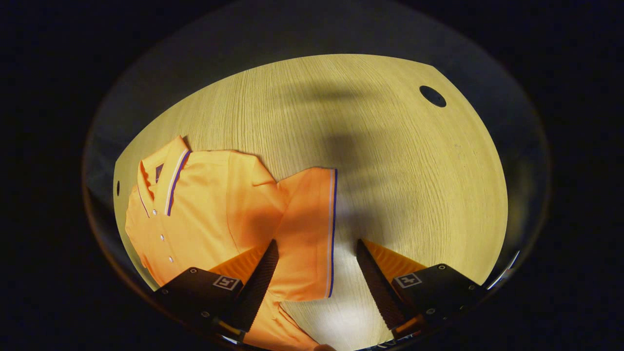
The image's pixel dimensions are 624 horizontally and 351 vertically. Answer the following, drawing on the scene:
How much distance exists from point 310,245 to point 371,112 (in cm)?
17.6

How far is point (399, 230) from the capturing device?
134 mm

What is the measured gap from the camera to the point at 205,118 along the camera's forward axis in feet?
0.56

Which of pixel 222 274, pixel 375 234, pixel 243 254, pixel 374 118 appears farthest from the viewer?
pixel 374 118

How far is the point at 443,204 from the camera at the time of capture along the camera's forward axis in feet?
0.44

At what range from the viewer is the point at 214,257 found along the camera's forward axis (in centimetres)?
12.6

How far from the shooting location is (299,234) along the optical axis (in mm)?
137

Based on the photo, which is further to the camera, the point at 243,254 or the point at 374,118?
the point at 374,118

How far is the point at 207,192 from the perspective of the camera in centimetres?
14.3

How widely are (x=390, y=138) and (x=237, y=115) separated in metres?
0.19

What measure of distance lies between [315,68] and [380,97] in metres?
0.11

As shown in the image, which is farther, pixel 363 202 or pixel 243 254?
pixel 363 202

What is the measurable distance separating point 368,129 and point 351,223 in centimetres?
11.2

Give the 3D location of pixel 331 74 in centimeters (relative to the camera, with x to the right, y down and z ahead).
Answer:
(2.7, -16.8, 17.4)

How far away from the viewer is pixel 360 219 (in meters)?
0.14

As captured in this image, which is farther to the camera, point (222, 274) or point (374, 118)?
point (374, 118)

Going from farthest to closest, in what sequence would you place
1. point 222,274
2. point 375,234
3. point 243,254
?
1. point 375,234
2. point 243,254
3. point 222,274

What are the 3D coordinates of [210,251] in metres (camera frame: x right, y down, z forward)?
(-0.111, 0.089, 0.127)

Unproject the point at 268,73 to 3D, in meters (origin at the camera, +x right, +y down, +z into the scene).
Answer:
(-0.067, -0.184, 0.182)

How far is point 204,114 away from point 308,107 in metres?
0.16

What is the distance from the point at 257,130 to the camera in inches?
6.31

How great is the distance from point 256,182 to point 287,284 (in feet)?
0.41

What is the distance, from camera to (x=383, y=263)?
9.2 cm
